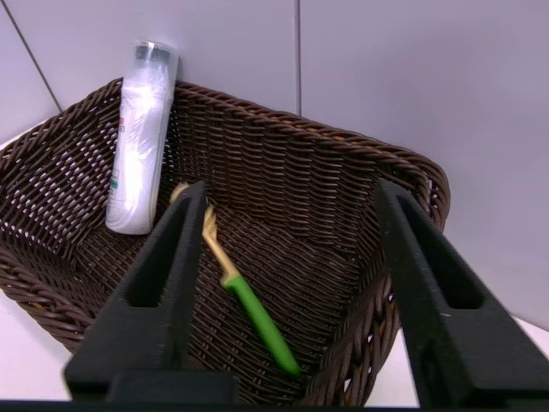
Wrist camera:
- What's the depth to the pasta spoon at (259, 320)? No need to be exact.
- 254 millimetres
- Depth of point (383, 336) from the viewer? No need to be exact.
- 157 millimetres
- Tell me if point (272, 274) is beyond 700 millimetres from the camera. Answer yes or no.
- no
